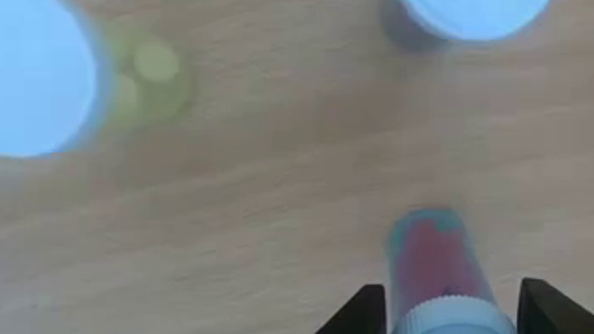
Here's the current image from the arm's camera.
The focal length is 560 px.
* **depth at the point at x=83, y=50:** 8.9 cm
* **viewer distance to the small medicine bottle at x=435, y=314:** 9.0 cm
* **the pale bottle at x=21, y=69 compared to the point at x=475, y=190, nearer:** The pale bottle at x=21, y=69
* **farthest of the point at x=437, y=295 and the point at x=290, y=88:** The point at x=290, y=88
